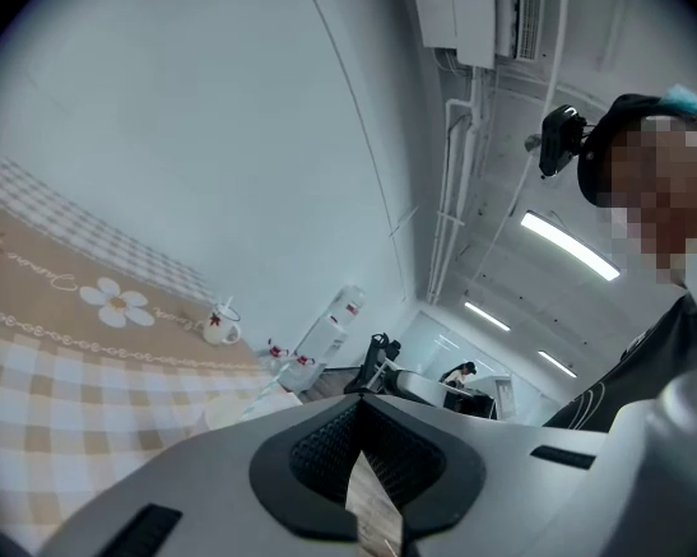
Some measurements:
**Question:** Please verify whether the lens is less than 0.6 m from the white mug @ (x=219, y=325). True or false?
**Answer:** true

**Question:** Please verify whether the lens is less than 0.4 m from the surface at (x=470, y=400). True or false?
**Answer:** true

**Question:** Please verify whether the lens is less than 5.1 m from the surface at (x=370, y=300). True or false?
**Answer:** true

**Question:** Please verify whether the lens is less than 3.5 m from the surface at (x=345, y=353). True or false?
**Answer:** true

